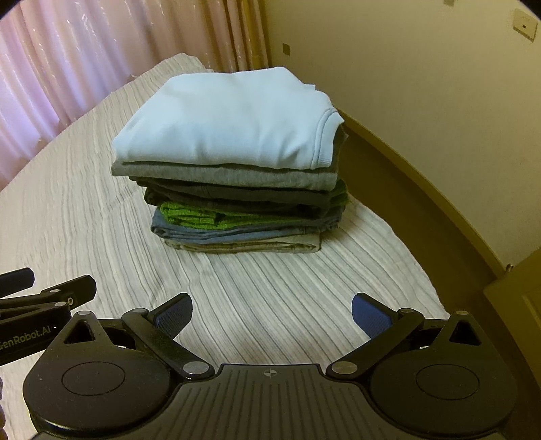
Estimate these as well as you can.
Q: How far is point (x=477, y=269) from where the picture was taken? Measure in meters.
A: 1.045 meters or so.
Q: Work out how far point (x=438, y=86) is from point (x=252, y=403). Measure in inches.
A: 50.9 inches
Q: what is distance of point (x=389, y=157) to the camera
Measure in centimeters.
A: Approximately 142.7 centimeters.
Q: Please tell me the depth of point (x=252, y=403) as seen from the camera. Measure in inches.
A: Looks like 1.8 inches.
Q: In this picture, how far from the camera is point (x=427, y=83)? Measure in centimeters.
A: 86.9 centimeters from the camera.
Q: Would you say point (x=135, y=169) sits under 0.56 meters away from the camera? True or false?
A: true
